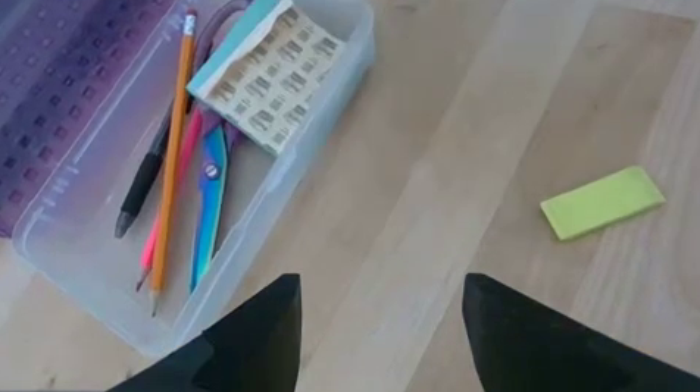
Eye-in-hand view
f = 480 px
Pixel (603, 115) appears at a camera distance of 0.237 m.
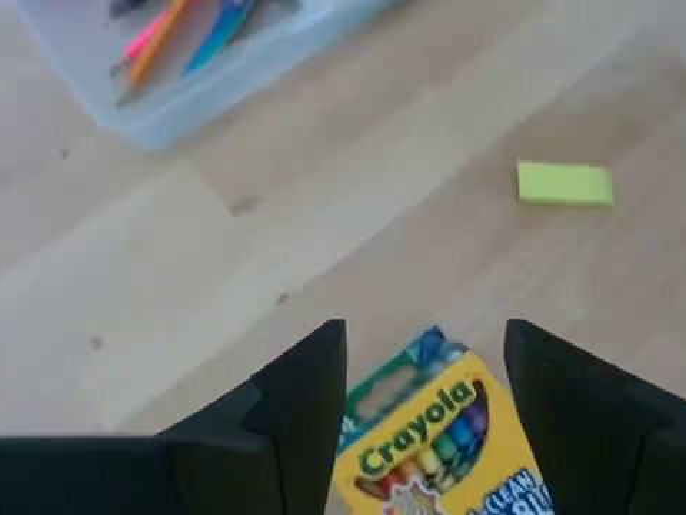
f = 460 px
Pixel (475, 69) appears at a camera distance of 0.251 m.
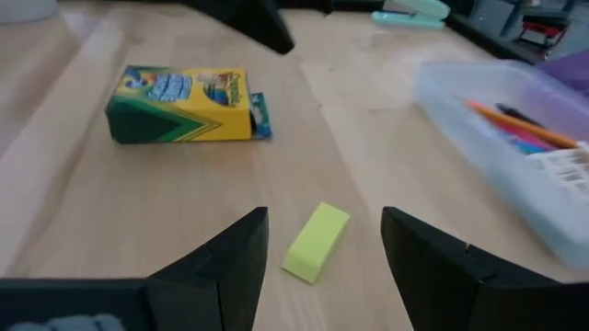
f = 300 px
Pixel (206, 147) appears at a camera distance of 0.222 m.
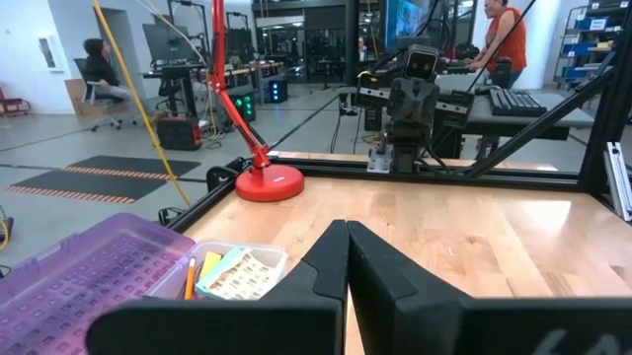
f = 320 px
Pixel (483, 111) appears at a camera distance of 1.081 m.
